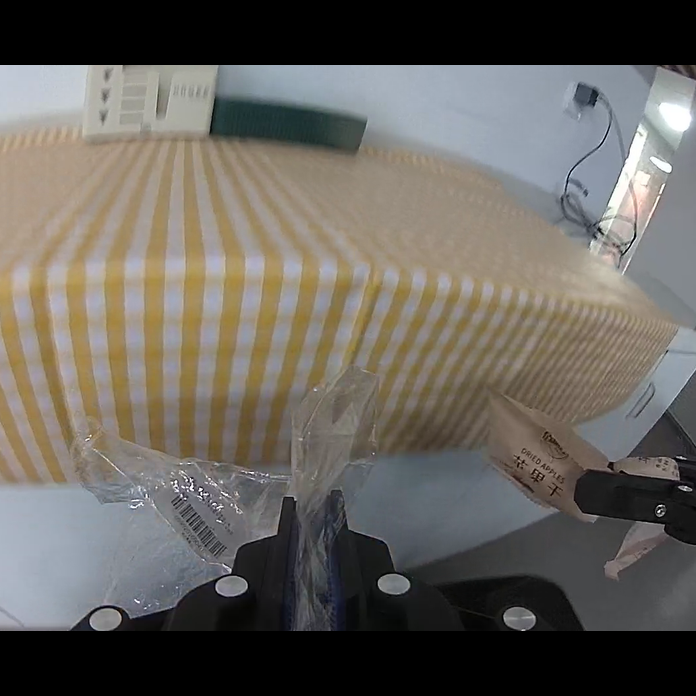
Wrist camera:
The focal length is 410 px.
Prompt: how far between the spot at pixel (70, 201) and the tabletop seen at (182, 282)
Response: around 0.167 metres

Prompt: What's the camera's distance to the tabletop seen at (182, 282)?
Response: around 0.203 metres

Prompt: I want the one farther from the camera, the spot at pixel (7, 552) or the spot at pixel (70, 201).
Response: the spot at pixel (7, 552)

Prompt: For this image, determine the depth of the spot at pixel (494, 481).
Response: around 0.650 metres

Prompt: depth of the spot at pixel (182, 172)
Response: around 0.362 metres

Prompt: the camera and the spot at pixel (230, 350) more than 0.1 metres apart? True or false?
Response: true

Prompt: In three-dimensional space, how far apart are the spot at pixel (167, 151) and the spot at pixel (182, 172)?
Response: around 0.138 metres

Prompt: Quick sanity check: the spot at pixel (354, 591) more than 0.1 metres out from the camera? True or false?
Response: false

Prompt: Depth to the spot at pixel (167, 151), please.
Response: around 0.452 metres

